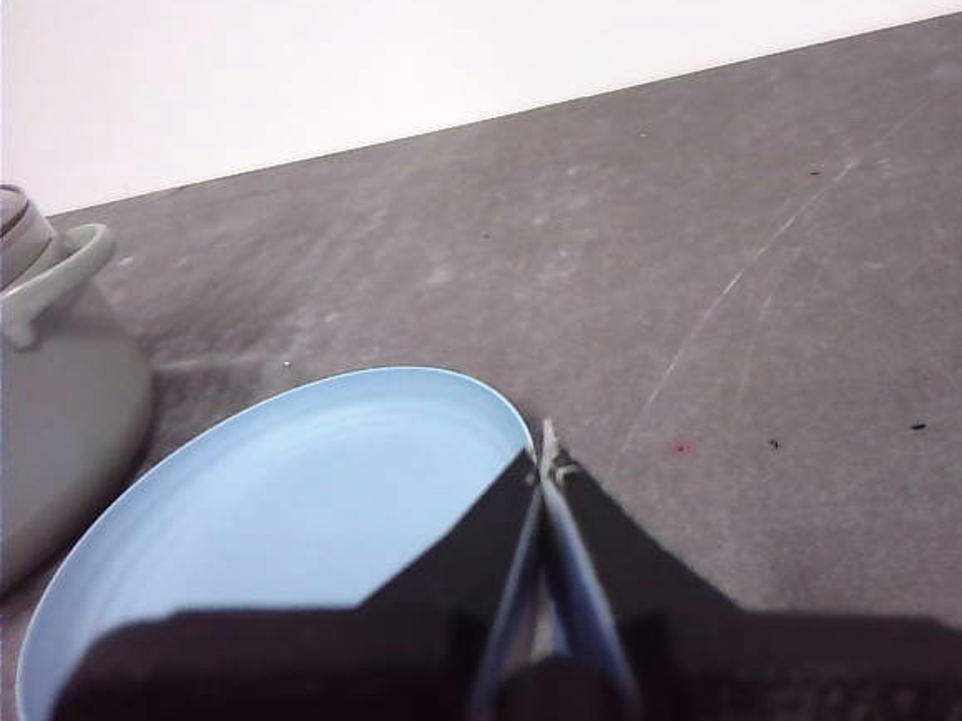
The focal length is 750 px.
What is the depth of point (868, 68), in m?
0.626
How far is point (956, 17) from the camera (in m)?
0.676
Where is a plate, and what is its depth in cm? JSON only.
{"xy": [304, 500], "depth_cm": 33.7}
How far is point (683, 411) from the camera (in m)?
0.329
